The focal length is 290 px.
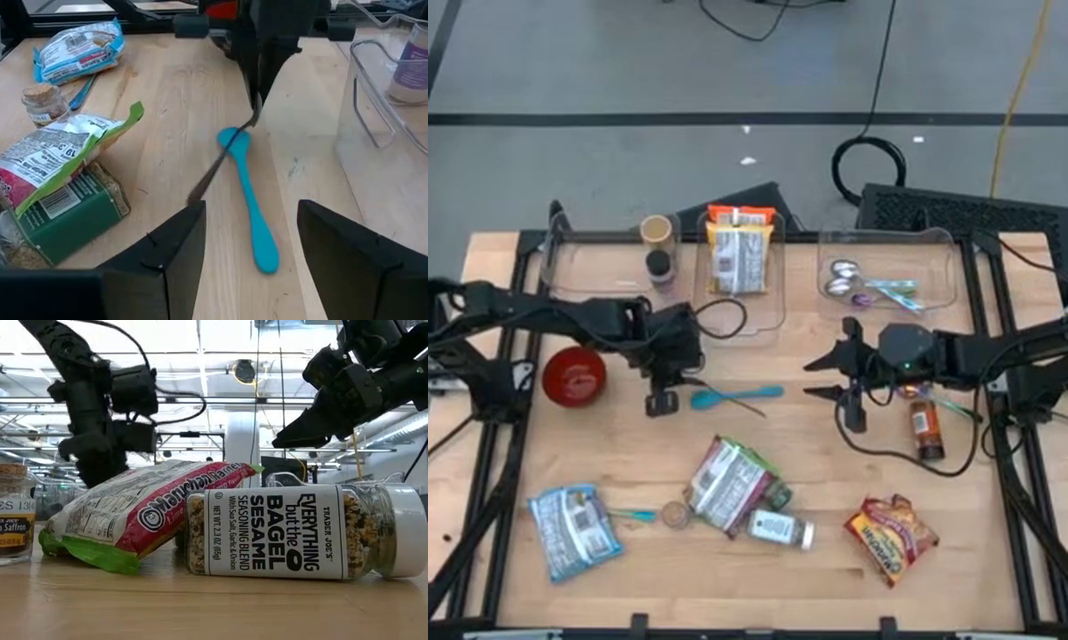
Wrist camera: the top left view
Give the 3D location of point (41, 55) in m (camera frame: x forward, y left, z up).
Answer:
(0.432, 0.255, 0.155)

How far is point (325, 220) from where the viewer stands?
8.4 cm

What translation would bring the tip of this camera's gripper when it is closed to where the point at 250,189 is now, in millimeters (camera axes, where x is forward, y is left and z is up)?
(156, -19, -8)

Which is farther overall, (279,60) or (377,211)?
(279,60)

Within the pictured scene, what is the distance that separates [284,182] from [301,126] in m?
0.09

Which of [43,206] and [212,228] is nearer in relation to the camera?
[43,206]

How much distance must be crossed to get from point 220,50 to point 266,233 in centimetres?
36.2

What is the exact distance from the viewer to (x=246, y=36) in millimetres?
279

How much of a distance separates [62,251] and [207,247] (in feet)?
0.36

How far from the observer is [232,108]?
37.0 centimetres

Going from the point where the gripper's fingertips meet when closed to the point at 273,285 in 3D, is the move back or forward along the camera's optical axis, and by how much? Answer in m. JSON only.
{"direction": "forward", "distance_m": 0.101}

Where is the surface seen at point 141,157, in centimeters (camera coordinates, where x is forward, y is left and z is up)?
(31.2, 7.8, 0.2)

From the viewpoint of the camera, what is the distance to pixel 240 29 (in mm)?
277

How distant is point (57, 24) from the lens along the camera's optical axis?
1.826 feet

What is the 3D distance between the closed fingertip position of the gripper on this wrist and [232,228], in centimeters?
14.2

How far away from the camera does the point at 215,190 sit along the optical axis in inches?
10.85

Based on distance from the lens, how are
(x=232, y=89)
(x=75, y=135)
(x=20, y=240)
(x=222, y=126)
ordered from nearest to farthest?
(x=20, y=240)
(x=75, y=135)
(x=222, y=126)
(x=232, y=89)

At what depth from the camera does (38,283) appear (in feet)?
0.12

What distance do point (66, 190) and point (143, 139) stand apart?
0.12 meters

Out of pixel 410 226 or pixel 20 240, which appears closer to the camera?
pixel 20 240

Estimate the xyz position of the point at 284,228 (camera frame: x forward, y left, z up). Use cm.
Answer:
(24.3, -6.1, -5.8)

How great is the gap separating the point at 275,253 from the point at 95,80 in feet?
1.19

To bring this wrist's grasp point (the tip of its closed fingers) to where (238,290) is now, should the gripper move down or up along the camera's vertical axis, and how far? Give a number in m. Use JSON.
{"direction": "down", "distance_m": 0.077}

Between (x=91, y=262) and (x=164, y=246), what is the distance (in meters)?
0.19

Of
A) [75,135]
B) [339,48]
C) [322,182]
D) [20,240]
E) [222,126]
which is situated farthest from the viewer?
[339,48]

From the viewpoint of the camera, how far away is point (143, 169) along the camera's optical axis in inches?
11.82

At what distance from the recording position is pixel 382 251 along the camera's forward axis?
63mm
